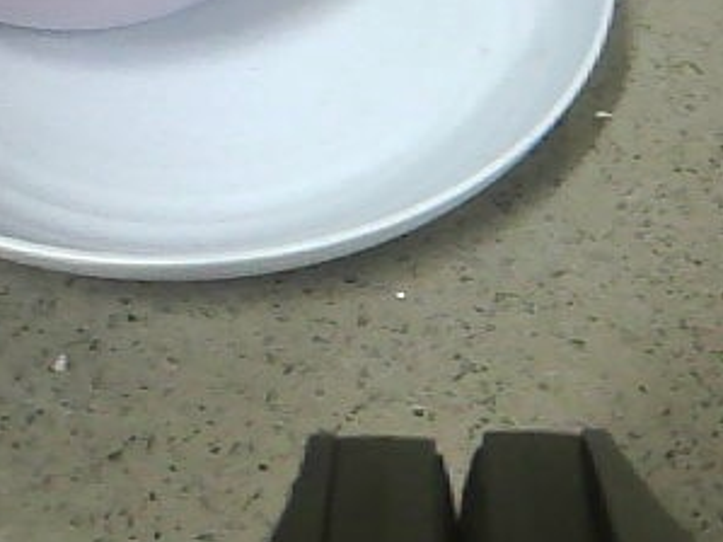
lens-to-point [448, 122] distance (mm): 303
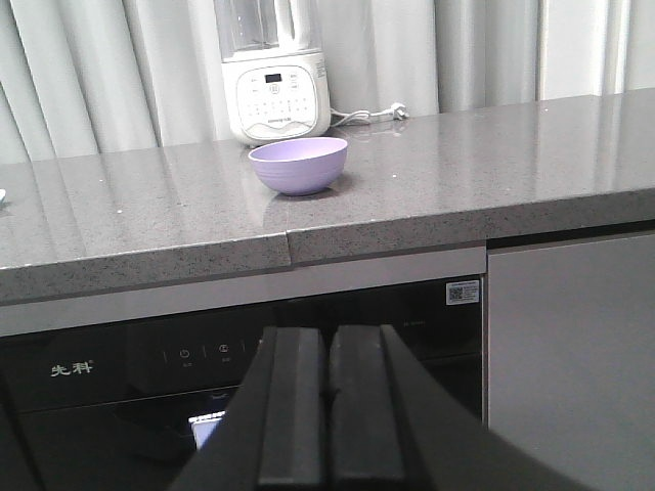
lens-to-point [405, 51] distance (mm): 1119
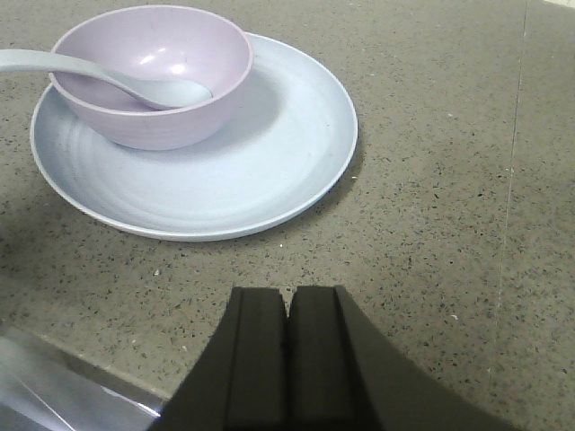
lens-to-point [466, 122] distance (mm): 381
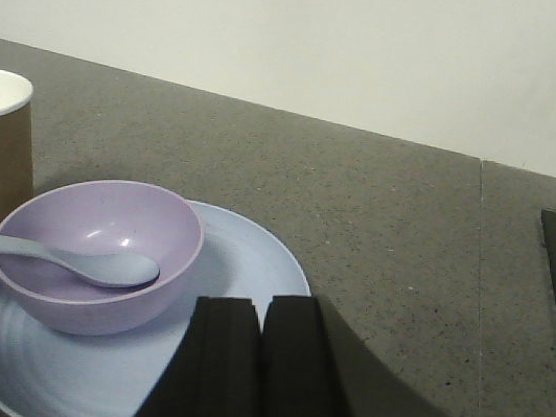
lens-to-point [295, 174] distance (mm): 566
